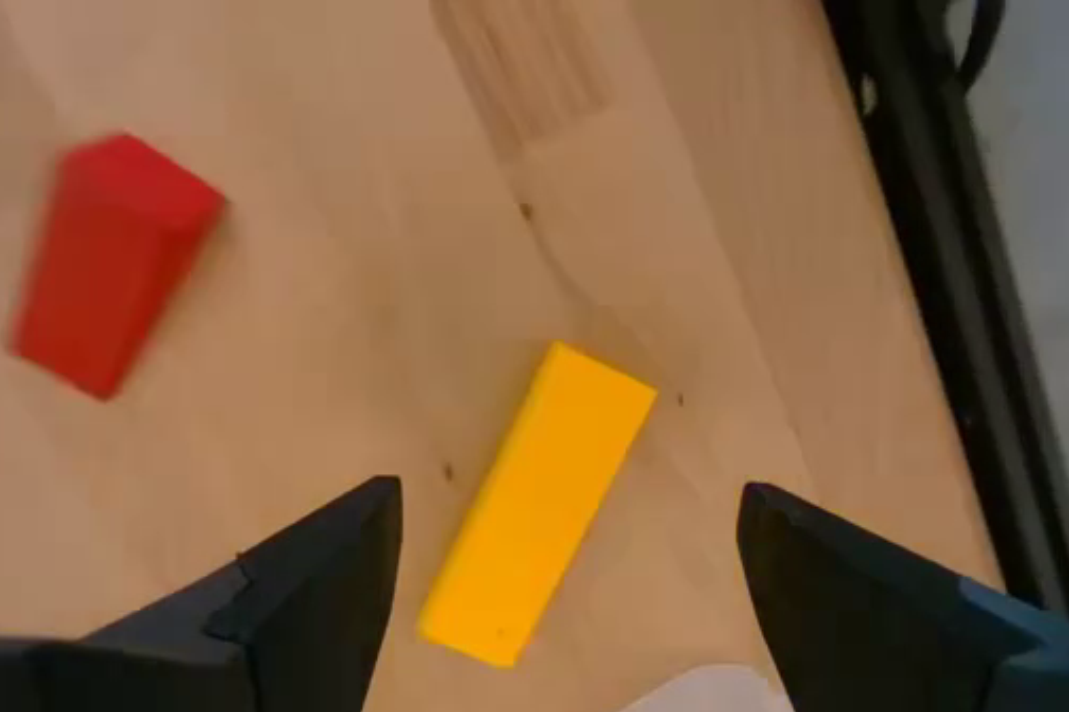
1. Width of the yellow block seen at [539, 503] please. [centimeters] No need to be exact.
Around 3 cm.
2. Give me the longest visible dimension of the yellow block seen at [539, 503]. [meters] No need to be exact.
Around 0.09 m.
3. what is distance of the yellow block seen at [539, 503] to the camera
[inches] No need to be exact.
Around 8 in.
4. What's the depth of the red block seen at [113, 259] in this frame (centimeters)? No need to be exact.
Around 17 cm.
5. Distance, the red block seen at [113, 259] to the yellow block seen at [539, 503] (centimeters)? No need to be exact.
Around 13 cm.
